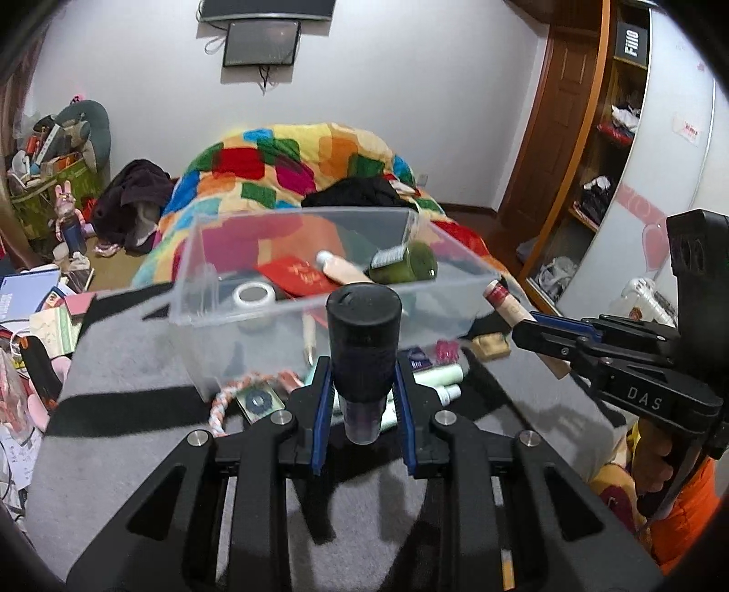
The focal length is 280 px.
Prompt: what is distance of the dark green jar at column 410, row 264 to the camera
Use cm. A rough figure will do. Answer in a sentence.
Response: Relative to the camera, the dark green jar at column 410, row 264 sits at a depth of 23 centimeters.

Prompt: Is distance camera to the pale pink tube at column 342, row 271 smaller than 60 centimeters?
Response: yes

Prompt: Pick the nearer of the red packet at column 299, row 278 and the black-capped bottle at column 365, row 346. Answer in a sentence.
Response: Of the red packet at column 299, row 278 and the black-capped bottle at column 365, row 346, nearest the camera position is the black-capped bottle.

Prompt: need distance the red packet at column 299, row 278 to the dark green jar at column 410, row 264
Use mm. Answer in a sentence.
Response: The distance separating the red packet at column 299, row 278 and the dark green jar at column 410, row 264 is roughly 110 millimeters.

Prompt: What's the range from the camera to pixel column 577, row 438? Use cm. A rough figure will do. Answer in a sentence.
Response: In camera coordinates, pixel column 577, row 438 has a depth of 17 centimeters.

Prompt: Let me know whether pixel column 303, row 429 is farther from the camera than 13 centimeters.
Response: no

